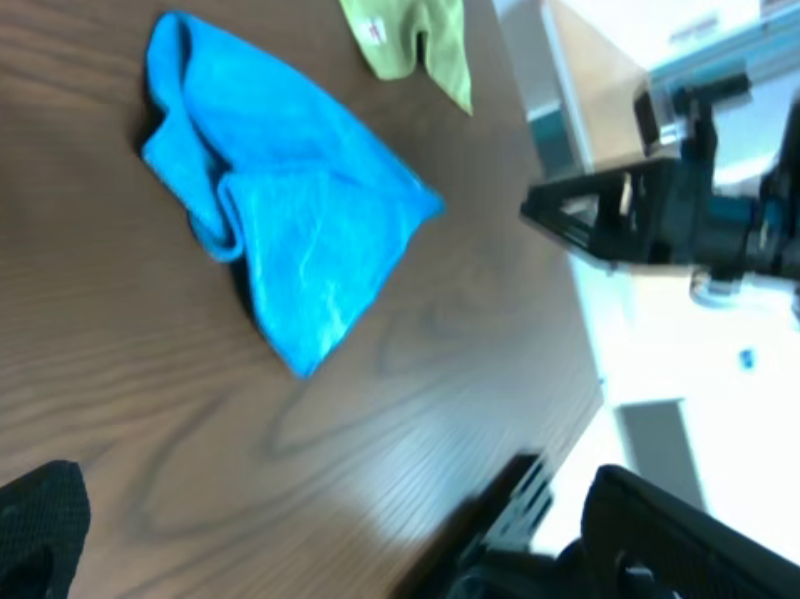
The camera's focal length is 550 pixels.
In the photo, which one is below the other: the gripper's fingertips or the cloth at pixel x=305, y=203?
The gripper's fingertips
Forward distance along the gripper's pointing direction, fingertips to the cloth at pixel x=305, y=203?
About 11.9 inches
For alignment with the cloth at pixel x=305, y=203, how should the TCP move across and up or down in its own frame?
0.7 inches to the left and 1.4 inches down
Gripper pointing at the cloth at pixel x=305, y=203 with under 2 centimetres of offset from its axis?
No
